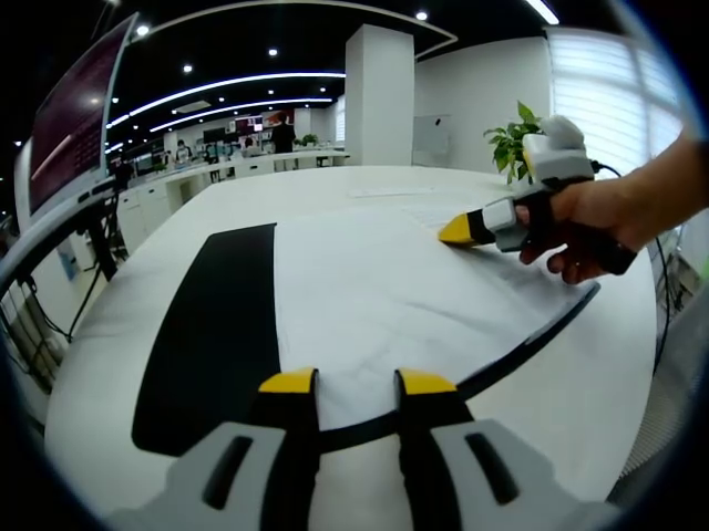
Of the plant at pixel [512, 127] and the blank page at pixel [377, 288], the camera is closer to the blank page.
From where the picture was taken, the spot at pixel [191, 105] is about three hundred fifty-one centimetres away.
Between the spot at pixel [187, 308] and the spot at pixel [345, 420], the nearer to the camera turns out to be the spot at pixel [345, 420].
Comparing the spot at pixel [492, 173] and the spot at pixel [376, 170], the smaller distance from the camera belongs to the spot at pixel [376, 170].
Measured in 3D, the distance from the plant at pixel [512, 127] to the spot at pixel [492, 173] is two hundred ten centimetres.
